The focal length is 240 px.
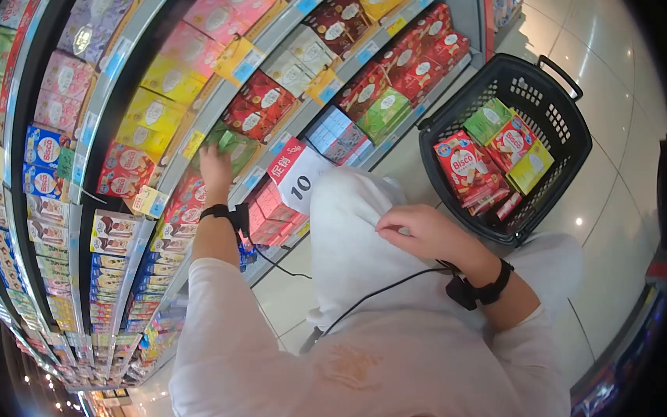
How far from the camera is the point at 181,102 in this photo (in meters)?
0.447

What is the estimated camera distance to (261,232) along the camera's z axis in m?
0.917

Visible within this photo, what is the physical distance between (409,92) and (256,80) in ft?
1.840

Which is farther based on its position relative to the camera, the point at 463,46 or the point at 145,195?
the point at 463,46

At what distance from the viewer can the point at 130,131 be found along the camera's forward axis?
0.407 metres

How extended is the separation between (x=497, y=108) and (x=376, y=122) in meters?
0.449

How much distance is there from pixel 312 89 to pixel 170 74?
15.25 inches

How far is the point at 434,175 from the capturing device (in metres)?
0.559

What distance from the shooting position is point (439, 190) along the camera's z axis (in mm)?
545

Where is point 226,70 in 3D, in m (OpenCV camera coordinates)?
(-0.231, -0.306, 0.431)

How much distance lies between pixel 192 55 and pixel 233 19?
12.0 centimetres

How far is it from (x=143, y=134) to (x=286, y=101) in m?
0.408

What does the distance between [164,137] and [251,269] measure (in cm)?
84.3

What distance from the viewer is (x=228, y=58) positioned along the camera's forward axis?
0.412m

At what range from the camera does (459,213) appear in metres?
0.511

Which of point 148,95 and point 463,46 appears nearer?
point 148,95

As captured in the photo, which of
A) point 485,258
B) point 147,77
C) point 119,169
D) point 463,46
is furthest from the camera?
point 463,46

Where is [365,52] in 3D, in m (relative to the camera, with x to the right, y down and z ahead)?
(0.108, -0.463, 0.608)

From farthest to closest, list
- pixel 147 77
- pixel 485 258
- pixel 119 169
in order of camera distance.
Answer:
pixel 119 169 > pixel 147 77 > pixel 485 258

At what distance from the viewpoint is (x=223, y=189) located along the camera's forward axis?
0.517 meters

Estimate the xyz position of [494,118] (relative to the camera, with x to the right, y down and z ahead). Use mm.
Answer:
(490, -258, 566)

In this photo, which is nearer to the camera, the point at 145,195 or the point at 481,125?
the point at 145,195

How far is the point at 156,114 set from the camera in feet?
1.371
